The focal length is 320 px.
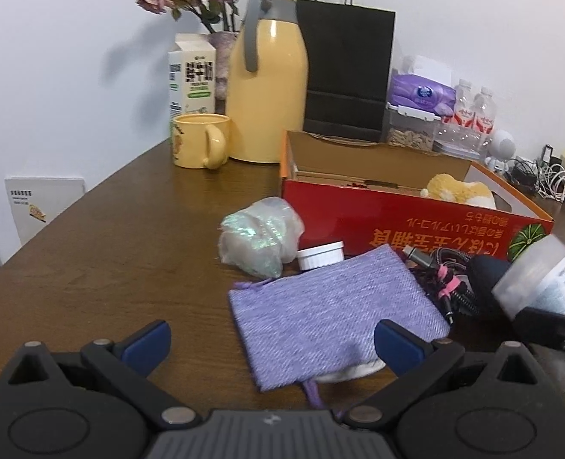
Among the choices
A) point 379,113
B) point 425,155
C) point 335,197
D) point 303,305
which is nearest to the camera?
point 303,305

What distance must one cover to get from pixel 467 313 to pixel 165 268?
0.842 ft

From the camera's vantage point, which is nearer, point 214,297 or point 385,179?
point 214,297

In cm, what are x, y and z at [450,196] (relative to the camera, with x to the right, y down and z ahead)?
(22.8, -4.7, 39.0)

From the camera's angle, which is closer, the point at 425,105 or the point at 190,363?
the point at 190,363

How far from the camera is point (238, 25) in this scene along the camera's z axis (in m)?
0.556

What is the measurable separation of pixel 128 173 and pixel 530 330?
0.529 m

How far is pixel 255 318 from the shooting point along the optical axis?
7.85 inches

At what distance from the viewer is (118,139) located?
0.786 metres

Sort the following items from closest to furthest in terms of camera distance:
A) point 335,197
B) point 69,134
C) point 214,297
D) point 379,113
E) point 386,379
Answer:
point 386,379
point 214,297
point 335,197
point 379,113
point 69,134

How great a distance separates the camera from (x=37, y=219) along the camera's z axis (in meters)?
0.921

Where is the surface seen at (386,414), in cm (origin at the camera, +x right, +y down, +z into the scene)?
(2.3, 4.0, 5.8)

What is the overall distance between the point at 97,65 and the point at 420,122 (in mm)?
828

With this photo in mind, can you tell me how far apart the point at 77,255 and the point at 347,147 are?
39.5cm

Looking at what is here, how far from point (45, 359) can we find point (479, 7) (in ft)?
3.137

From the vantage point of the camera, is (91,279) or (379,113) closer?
(91,279)

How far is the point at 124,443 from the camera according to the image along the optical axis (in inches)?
1.72

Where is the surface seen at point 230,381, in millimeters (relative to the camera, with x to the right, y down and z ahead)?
(-31, 91, 174)

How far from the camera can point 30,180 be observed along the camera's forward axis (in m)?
0.852

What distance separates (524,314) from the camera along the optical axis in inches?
5.07

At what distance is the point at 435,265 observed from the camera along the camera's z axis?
9.14 inches

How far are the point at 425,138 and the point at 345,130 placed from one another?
0.172 meters

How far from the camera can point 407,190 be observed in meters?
0.496
